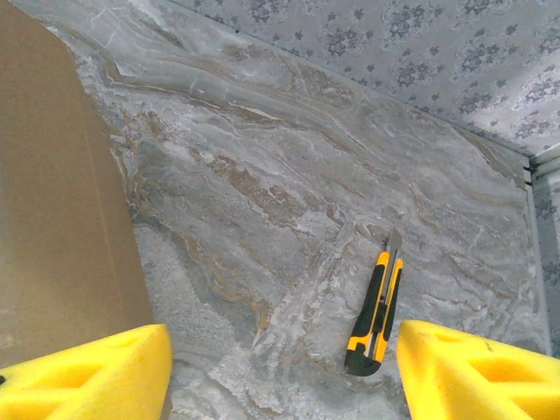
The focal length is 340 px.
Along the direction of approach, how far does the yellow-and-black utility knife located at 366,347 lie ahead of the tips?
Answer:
19 centimetres in the pointing direction.
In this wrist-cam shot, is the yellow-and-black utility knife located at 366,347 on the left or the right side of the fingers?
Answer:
My answer: right.
